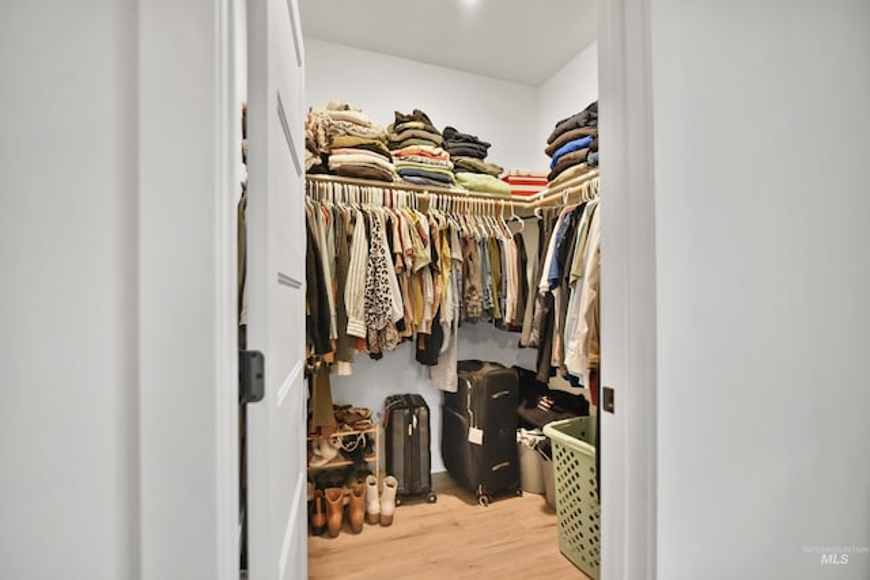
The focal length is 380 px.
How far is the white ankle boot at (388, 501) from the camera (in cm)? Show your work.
Endpoints: (389, 475), (386, 526)
True span ≈ 27.6 cm
Span in the image = √((389 − 386)² + (526 − 475)²) = 51 px
Depth = focal length × true span / span in the image = 380 × 27.6 / 51 = 205.6 cm
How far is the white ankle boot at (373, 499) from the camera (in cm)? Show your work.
Endpoints: (372, 474), (373, 524)
True span ≈ 27.1 cm
Span in the image = √((373 − 372)² + (524 − 474)²) = 50 px
Depth = focal length × true span / span in the image = 380 × 27.1 / 50 = 206.0 cm
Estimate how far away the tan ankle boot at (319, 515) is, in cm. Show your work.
Endpoints: (316, 489), (319, 535)
True span ≈ 23.5 cm
Span in the image = √((319 − 316)² + (535 − 489)²) = 46 px
Depth = focal length × true span / span in the image = 380 × 23.5 / 46 = 194.1 cm
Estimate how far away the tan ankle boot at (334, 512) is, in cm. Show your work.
Endpoints: (334, 487), (334, 537)
True span ≈ 25.7 cm
Span in the image = 537 − 487 = 50 px
Depth = focal length × true span / span in the image = 380 × 25.7 / 50 = 195.3 cm
